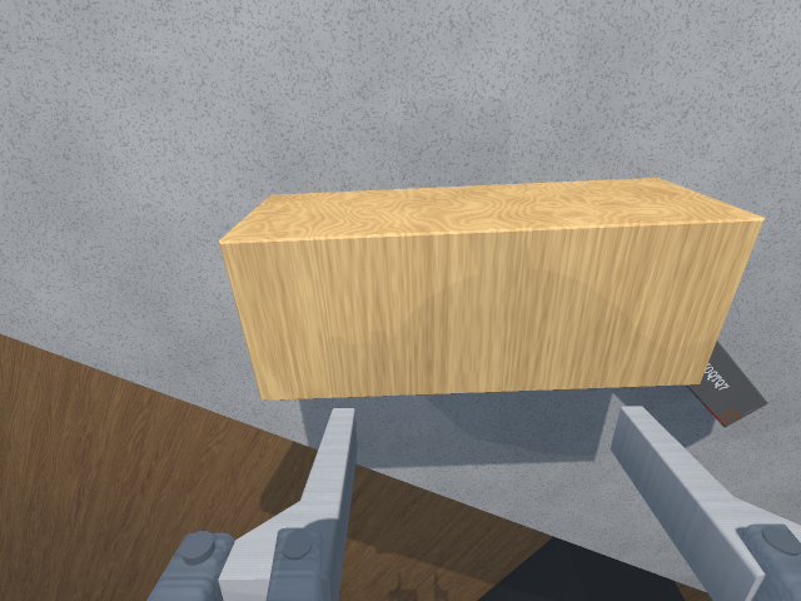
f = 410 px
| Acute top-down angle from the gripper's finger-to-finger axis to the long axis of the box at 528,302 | 2 deg |
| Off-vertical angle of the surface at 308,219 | 0 deg |
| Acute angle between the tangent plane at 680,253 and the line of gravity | 90 deg |
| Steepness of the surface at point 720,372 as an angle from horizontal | 0 deg |
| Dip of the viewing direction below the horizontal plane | 62 deg |
